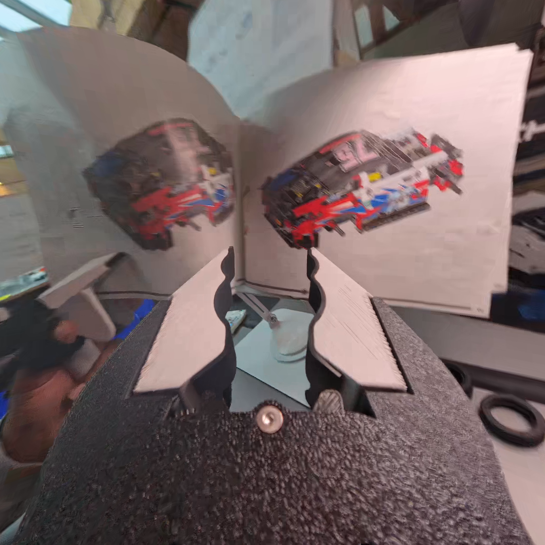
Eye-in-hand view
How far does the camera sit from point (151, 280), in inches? around 7.8 in
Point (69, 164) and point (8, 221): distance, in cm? around 255.3 cm
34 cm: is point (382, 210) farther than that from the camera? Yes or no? no
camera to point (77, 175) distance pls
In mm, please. around 182 mm
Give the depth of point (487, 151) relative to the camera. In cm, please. around 16.8 cm
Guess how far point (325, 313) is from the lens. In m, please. around 0.087 m
